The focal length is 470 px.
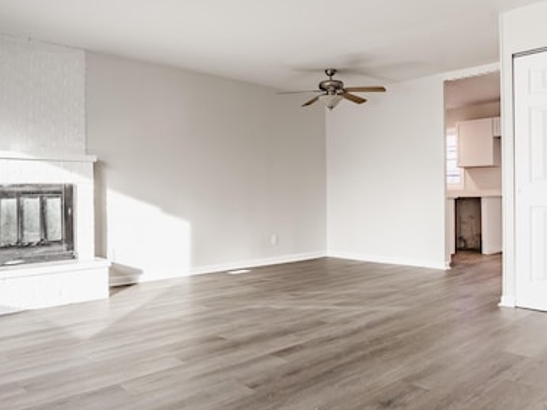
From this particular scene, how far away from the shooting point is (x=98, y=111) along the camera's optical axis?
5233 mm

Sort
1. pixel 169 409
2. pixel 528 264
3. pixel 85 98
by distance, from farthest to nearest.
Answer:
pixel 85 98, pixel 528 264, pixel 169 409

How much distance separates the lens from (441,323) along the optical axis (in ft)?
12.1

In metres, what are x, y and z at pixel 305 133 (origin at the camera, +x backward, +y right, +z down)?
(-7.64, 0.50, -1.14)

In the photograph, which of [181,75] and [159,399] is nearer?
[159,399]

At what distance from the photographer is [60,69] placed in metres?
4.95

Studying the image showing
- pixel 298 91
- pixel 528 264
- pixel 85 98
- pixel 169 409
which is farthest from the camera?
pixel 298 91

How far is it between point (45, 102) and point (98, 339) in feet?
9.11

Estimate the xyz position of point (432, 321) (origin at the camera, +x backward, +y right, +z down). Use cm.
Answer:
(-371, 124, 92)

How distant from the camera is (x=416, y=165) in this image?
6.85m

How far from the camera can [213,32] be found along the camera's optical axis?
4.75 m

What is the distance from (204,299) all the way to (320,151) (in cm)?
404

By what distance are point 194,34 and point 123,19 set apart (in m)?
0.74

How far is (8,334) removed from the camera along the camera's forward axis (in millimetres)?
3367

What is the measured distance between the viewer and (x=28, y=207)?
4525 mm

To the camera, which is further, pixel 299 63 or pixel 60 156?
pixel 299 63

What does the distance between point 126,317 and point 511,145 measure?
365cm

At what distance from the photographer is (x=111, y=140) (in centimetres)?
533

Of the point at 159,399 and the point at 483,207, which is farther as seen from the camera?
the point at 483,207

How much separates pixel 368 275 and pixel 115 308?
3.16m

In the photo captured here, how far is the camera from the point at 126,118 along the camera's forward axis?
5.47m

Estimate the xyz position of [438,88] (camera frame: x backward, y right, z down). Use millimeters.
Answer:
(-6590, 2232, -1579)

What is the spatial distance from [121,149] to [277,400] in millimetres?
3956
